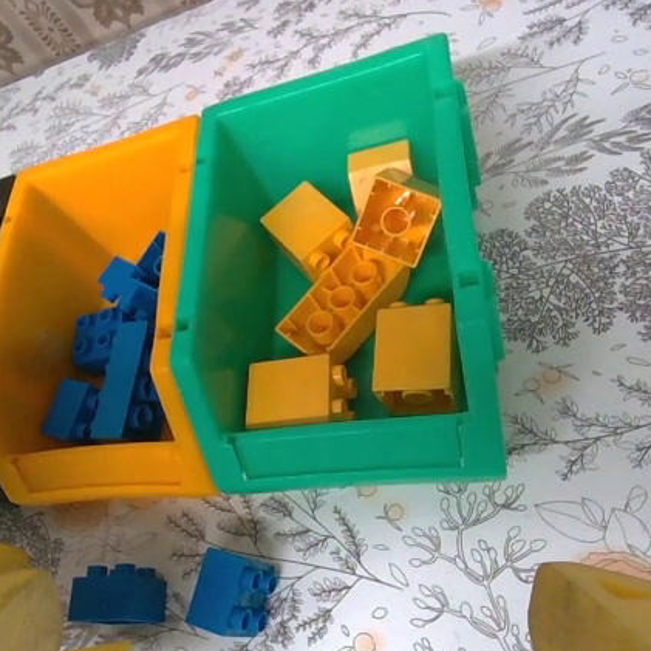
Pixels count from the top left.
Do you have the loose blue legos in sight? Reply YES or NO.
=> YES.
